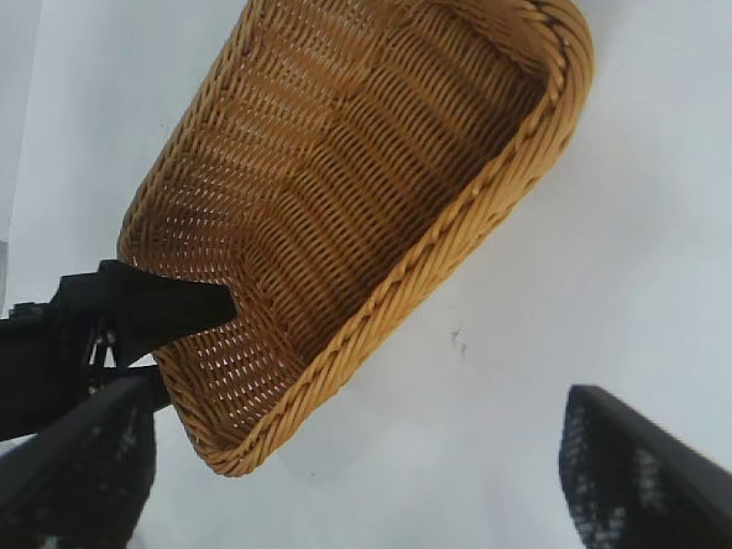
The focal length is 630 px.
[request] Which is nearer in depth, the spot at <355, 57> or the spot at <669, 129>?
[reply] spot at <669, 129>
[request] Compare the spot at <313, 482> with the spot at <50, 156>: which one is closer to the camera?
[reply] spot at <313, 482>
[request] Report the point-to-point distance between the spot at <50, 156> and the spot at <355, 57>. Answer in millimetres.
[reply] 391
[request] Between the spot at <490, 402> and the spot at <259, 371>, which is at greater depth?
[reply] spot at <259, 371>
